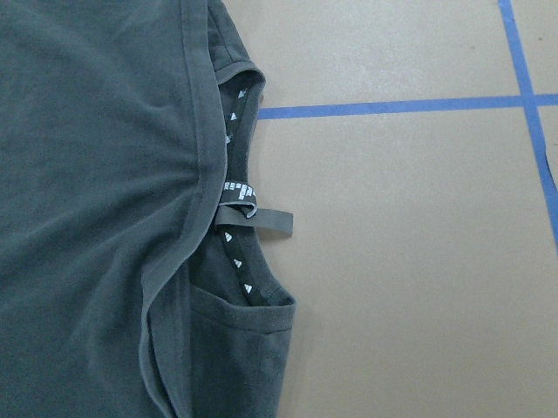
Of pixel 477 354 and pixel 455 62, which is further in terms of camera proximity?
pixel 455 62

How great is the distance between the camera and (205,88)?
1.018 ft

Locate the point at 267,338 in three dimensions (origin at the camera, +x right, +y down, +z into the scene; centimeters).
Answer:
(-0.8, 8.2, 25.3)

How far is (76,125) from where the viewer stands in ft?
1.02

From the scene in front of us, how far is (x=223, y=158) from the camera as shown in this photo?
292 mm

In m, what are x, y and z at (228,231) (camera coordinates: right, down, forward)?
(-0.036, 0.017, 0.282)

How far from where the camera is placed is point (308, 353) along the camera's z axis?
0.26 metres

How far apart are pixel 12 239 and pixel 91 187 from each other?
0.07 meters

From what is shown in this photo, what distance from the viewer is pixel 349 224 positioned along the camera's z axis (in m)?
0.29

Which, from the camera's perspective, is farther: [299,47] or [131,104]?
[299,47]

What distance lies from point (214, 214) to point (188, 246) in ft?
0.10

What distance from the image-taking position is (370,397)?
25.1 centimetres

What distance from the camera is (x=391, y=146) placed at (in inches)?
11.98

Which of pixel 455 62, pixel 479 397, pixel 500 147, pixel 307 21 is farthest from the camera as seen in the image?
pixel 307 21

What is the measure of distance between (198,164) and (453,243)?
0.619 feet

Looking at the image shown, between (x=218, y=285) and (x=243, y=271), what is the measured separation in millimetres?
19

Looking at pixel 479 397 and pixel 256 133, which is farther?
pixel 256 133

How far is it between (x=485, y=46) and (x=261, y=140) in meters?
0.20

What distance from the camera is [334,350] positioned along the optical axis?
0.26 metres

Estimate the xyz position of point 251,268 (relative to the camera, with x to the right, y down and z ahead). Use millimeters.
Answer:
(-20, 42, 277)

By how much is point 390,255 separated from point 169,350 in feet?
0.52

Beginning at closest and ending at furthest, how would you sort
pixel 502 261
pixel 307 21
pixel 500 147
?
pixel 502 261 → pixel 500 147 → pixel 307 21

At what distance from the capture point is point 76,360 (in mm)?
261
